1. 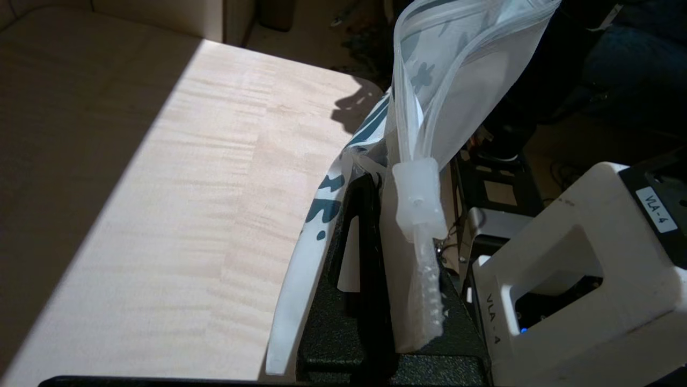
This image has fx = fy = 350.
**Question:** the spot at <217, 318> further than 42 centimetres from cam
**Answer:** No.

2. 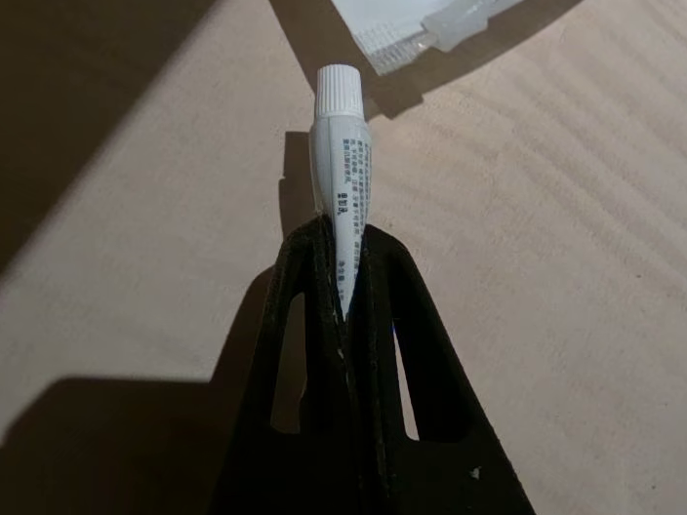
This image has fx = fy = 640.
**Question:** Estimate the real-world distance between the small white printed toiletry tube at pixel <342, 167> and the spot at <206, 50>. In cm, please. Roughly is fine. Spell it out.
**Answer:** Five centimetres.

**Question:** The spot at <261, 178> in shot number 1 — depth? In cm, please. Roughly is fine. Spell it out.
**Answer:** Twenty-eight centimetres.

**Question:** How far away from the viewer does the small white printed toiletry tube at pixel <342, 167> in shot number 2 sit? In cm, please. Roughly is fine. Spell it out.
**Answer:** Twelve centimetres.

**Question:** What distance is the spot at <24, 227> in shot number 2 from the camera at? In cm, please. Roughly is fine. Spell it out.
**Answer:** Thirteen centimetres.

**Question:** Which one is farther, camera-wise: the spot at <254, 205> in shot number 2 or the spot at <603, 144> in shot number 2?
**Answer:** The spot at <603, 144> in shot number 2.

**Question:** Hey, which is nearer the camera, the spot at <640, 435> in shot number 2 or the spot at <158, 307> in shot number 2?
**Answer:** The spot at <158, 307> in shot number 2.

